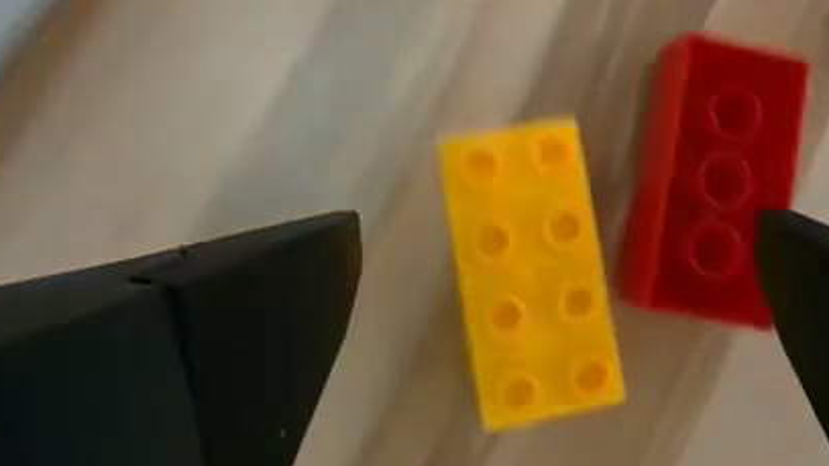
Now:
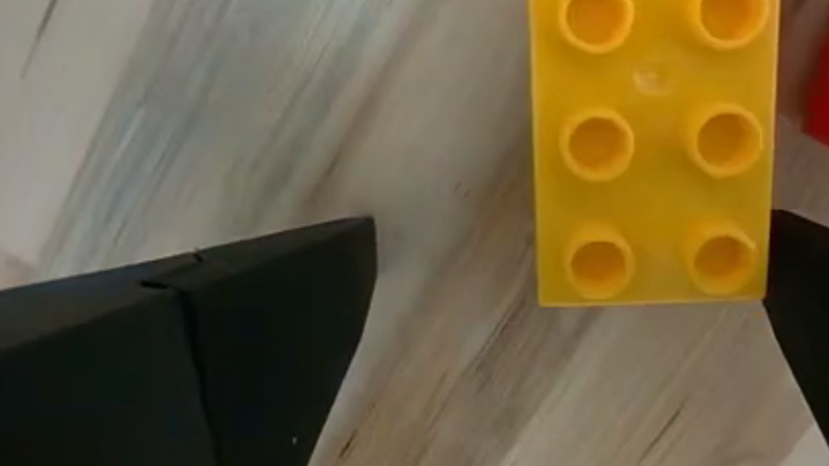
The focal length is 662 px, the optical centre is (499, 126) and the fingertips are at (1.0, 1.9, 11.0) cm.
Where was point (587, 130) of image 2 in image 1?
[500, 309]
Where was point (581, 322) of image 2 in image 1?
[483, 452]
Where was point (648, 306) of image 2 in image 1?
[549, 420]
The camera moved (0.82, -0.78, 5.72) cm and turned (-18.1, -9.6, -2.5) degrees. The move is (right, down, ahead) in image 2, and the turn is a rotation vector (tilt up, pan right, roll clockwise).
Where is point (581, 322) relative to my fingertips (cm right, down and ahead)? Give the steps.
Same point in image 1: (483, 452)
Lens distortion: small
Without the rotation = (483, 452) rotated by (18.1, 9.6, 2.5) degrees = (583, 223)
Parallax in y = 223 - 322 = -99 px
Pixels from centre = 223 - 126 = 97 px
Depth = (focal length × move down - pixels from centre × move ahead) / parallax = (662 × (-0.78) - 97 × 5.72) / (-99) = (-516.36 - 554.84) / (-99) = -1071.2 / (-99) = 10.8 cm
Right of the camera = (x - centre x) × depth / focal length = (581 - 499) × 10.8 / 662 = 1.3 cm
Down from the camera = (y - centre y) × depth / focal length = (322 - 126) × 10.8 / 662 = 3.2 cm
From the fingertips = (right, down, depth) - fingertips = (1.3, 3.2, 10.8) - (1.0, 1.9, 11.0) = (0.3, 1.3, -0.2) cm
Would closing now pinch that exact spot? maybe
